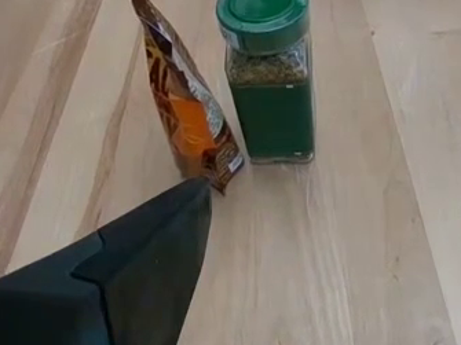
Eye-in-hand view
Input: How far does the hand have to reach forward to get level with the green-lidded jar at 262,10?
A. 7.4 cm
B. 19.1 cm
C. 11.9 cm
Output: C. 11.9 cm
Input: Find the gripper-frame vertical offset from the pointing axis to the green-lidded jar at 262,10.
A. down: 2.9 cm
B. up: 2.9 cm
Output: B. up: 2.9 cm
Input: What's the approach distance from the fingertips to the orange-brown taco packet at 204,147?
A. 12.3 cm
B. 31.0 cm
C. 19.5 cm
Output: A. 12.3 cm
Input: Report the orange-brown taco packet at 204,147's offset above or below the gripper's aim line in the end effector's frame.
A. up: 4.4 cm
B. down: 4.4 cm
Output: B. down: 4.4 cm
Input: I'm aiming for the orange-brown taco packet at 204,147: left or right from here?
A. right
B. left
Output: B. left
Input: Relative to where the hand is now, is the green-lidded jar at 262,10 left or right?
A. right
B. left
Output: B. left
